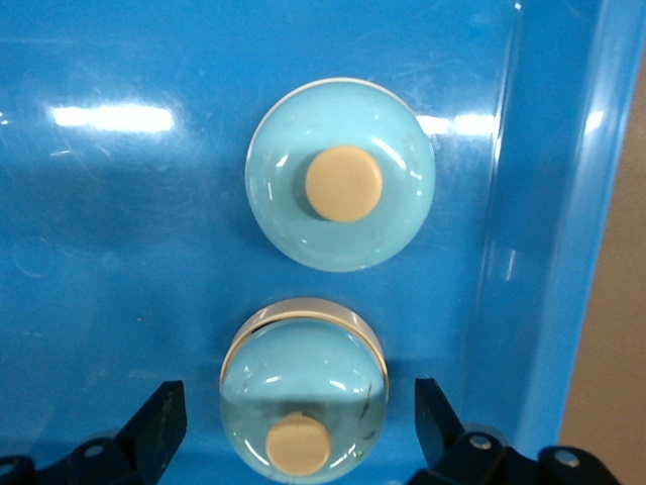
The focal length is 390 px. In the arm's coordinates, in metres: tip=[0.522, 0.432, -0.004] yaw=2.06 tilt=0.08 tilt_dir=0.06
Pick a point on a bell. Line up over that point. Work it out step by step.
Bell: pixel (303, 378)
Where the gripper would land: (299, 386)
Gap right in the picture ≈ 0.005 m
Gap up in the picture ≈ 0.024 m
Picture right, in the arm's axes = (cos(yaw), sin(yaw)) = (cos(2.06), sin(2.06)) = (-0.470, 0.883)
Picture up, in the arm's axes = (-sin(yaw), cos(yaw)) = (-0.883, -0.470)
Move = gap right * picture right + gap up * picture up = 0.005 * (-0.470, 0.883) + 0.024 * (-0.883, -0.470) = (-0.024, -0.007) m
Target = tip + move = (0.522, 0.432) + (-0.024, -0.007) = (0.498, 0.425) m
Distance to move = sqrt((-0.024)^2 + (-0.007)^2) = 0.025 m
Already lined up (within 0.02 m)? 0.025 >= 0.02, so no
